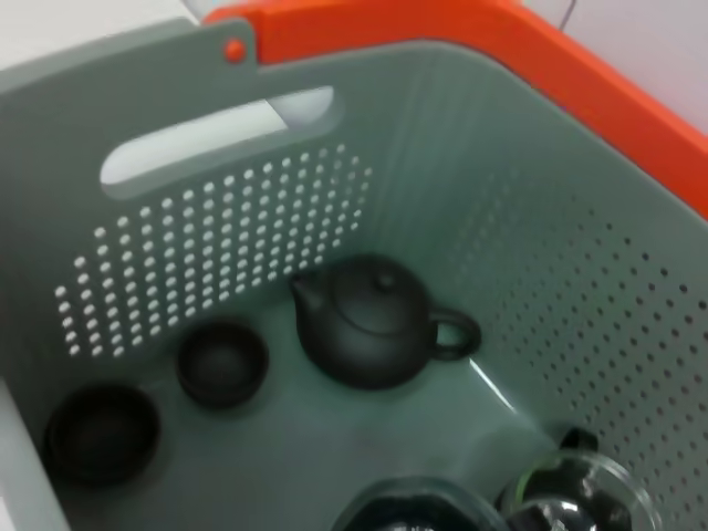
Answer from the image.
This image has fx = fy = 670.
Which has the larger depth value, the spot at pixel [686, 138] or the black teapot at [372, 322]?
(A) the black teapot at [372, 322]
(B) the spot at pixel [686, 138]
(A)
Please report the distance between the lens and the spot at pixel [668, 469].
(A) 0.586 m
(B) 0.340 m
(B)
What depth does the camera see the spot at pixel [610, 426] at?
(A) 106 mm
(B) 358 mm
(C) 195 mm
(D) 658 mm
(B)
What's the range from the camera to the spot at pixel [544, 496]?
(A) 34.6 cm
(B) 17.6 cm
(A)
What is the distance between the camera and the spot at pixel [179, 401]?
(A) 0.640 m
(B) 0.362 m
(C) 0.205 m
(B)
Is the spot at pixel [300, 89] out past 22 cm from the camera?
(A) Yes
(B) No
(A)
